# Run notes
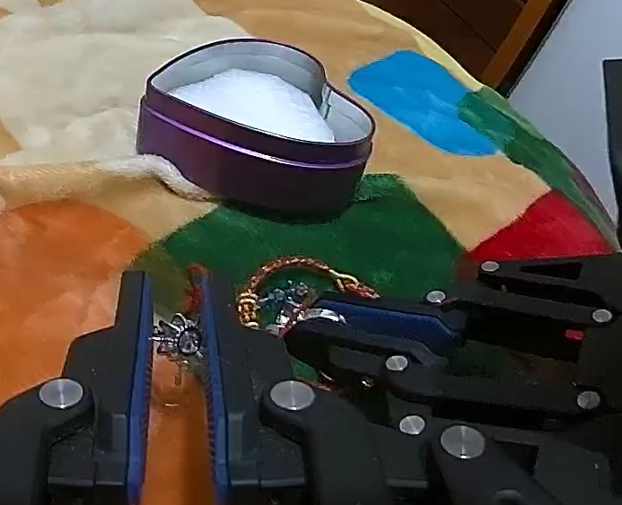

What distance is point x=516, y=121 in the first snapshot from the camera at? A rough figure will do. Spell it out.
thirty-eight centimetres
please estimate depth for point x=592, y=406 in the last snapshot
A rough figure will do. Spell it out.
thirteen centimetres
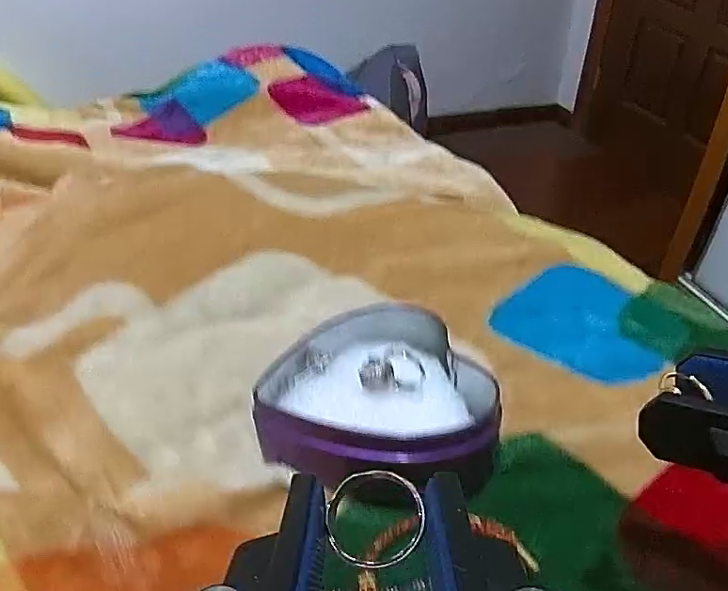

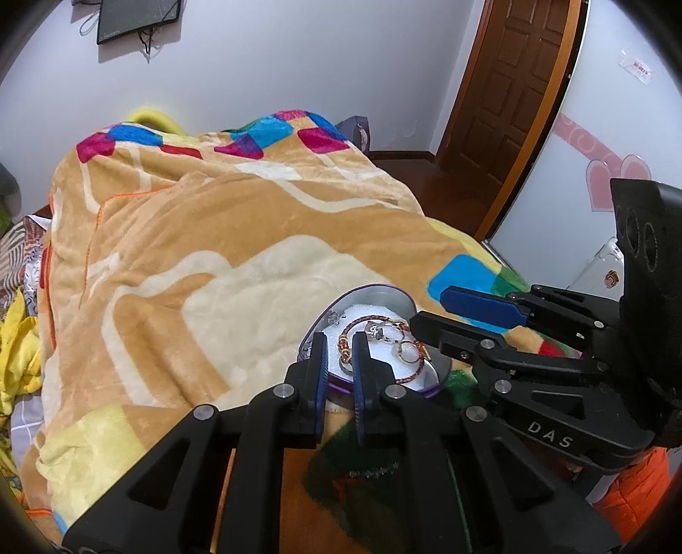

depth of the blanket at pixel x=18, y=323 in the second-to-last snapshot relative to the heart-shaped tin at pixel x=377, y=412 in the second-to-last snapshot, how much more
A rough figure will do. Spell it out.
five centimetres
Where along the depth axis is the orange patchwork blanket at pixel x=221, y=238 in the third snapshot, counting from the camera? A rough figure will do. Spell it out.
twenty-three centimetres
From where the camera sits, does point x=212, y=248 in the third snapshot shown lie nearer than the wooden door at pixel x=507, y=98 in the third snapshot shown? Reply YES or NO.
YES
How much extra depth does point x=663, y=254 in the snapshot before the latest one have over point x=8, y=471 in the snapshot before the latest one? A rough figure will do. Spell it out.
one hundred thirty-one centimetres
